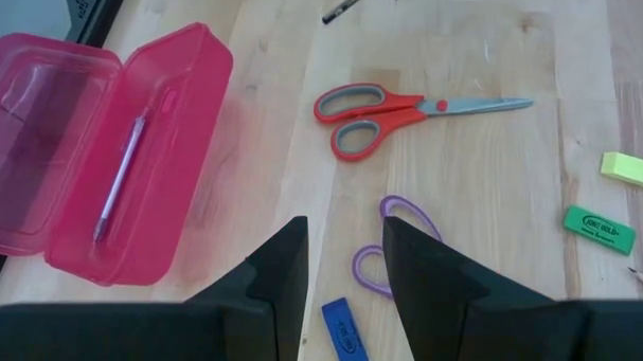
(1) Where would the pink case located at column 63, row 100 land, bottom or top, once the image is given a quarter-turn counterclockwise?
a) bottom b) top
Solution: a
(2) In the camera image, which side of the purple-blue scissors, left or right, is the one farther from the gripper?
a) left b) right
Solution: b
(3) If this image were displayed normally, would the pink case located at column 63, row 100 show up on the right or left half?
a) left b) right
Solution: a
